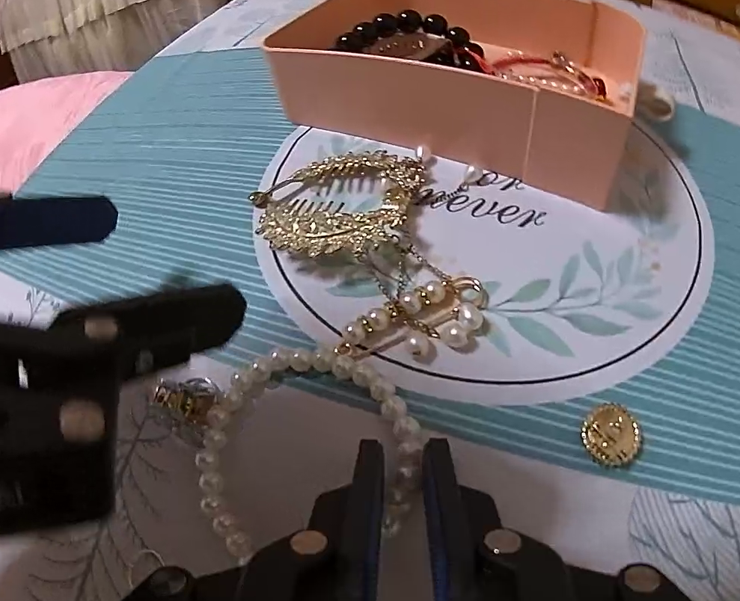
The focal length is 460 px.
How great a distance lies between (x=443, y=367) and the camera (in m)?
0.143

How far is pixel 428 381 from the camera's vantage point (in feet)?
0.465

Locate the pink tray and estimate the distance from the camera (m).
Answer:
(453, 119), 0.179 m

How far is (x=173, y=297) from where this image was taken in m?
0.101

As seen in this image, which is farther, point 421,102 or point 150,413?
point 421,102

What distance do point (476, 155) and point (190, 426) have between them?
157 mm

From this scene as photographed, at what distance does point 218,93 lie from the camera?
0.890ft

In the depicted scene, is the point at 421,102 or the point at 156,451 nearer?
the point at 156,451

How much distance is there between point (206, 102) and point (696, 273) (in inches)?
11.43

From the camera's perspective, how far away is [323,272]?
0.172 m

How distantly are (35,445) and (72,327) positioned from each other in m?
0.029

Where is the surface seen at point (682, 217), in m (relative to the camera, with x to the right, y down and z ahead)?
(0.137, -0.040, 0.166)

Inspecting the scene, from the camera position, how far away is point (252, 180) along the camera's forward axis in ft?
0.689

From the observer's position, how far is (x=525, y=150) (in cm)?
17.2

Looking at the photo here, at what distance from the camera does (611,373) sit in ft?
0.438

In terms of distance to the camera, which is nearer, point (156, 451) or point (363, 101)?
point (156, 451)

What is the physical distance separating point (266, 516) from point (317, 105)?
184 mm

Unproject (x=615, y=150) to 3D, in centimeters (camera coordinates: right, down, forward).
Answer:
(8.9, -5.7, 14.6)
